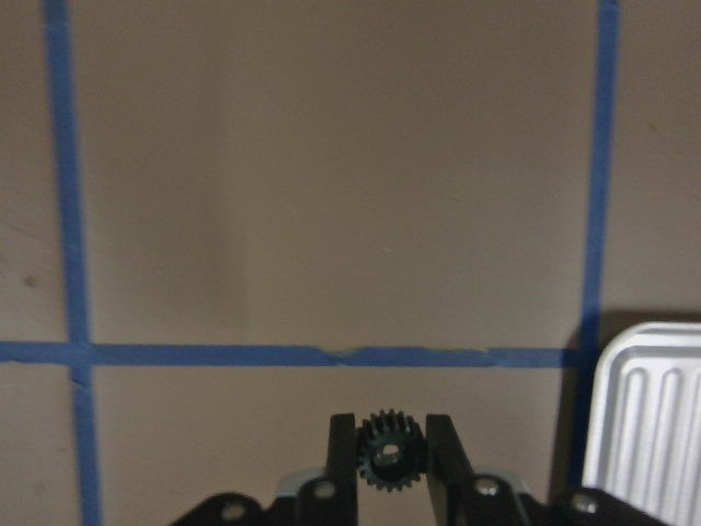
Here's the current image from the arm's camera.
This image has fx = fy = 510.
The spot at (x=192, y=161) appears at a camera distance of 8.5 inches.
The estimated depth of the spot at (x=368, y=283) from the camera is 9.2 inches.
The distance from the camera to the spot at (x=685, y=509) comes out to 10.6 inches.
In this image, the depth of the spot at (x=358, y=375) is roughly 9.4 inches.
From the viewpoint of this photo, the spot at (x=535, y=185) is 9.3 inches away.
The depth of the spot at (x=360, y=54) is 8.6 inches.
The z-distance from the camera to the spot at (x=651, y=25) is 9.1 inches.
